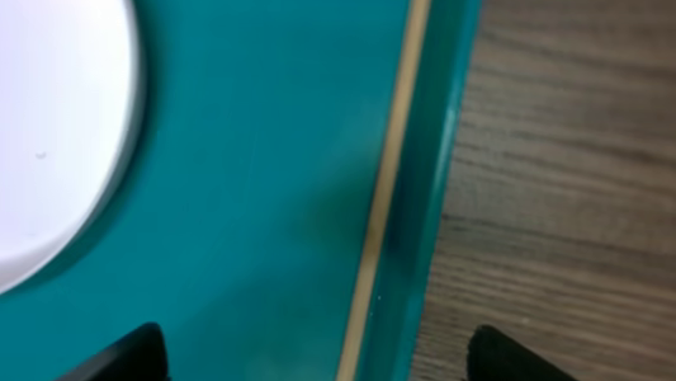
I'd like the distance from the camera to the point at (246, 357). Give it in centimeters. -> Approximately 16.2 cm
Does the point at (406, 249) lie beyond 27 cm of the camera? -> Nope
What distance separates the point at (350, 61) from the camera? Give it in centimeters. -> Approximately 16.2 cm
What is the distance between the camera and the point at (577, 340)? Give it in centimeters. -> Approximately 15.2 cm
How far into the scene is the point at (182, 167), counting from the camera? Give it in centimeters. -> Approximately 16.8 cm
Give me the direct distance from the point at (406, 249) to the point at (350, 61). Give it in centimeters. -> Approximately 7.5 cm
